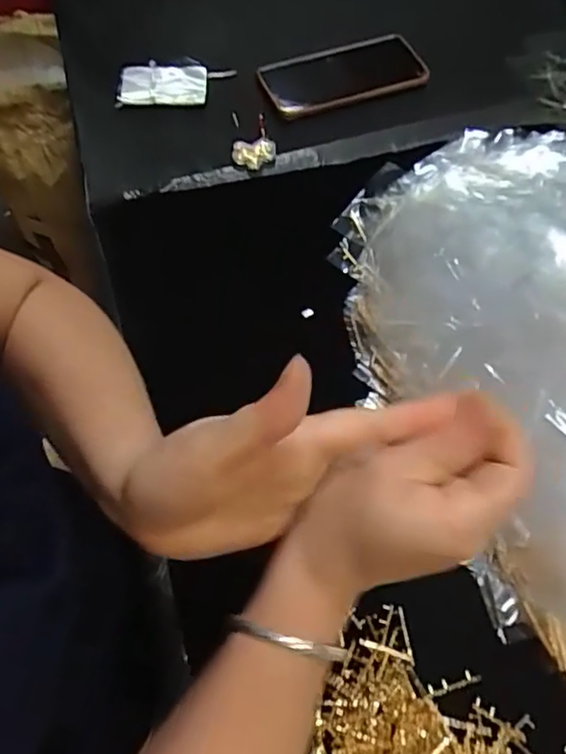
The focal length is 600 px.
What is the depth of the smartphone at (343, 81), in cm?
62.1
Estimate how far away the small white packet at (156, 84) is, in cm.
60.7
